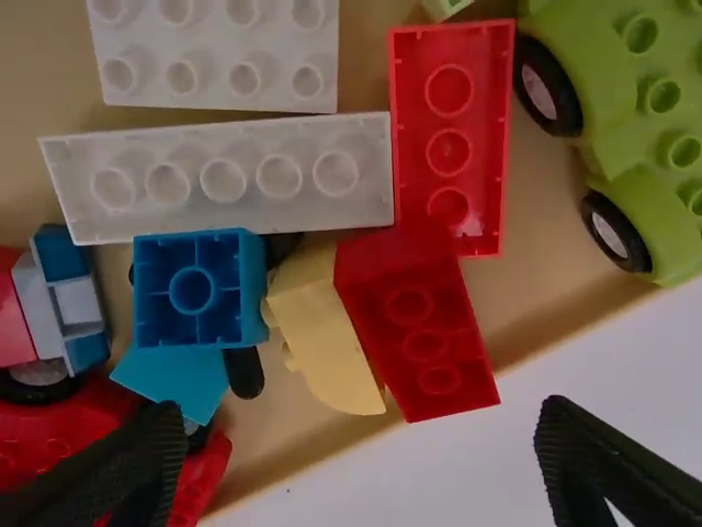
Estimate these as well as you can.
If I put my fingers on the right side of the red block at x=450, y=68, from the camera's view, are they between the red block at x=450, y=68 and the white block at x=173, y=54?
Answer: no
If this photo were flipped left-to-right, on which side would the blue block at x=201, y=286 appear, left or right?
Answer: right
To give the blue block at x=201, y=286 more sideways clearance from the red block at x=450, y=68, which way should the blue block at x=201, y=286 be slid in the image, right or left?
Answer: left
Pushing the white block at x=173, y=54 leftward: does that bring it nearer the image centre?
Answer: no
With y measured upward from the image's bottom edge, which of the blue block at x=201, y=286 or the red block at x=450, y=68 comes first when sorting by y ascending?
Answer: the blue block
